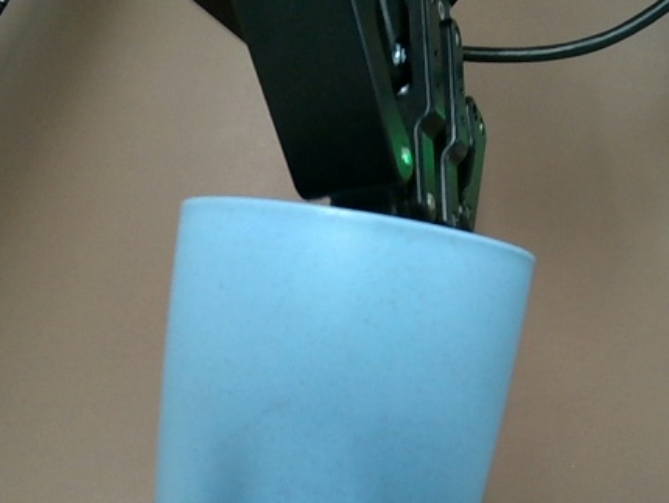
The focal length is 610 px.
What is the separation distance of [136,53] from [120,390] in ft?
1.329

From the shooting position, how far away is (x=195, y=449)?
0.369 ft

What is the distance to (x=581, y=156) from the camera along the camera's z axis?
66.8cm

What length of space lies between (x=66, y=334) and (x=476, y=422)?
47.0cm

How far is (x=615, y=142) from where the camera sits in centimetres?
68.5

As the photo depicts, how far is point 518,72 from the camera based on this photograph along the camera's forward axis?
739 mm

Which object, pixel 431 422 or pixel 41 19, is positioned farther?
pixel 41 19

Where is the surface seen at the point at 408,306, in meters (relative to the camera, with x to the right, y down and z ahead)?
(0.013, 0.009, 0.103)

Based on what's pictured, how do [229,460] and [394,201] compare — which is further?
[394,201]

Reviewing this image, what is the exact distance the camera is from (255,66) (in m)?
0.140

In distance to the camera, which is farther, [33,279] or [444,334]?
[33,279]

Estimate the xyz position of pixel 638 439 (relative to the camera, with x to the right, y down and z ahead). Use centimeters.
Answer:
(25.8, 15.9, 48.9)

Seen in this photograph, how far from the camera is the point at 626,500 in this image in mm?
459

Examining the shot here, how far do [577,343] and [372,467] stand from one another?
0.484 meters

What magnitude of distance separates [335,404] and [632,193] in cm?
63.4

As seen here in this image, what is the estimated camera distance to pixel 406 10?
16.2cm

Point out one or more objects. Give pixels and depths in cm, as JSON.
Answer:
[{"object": "cup", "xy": [333, 433], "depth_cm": 10.4}]

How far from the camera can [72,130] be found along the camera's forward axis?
63.7 cm
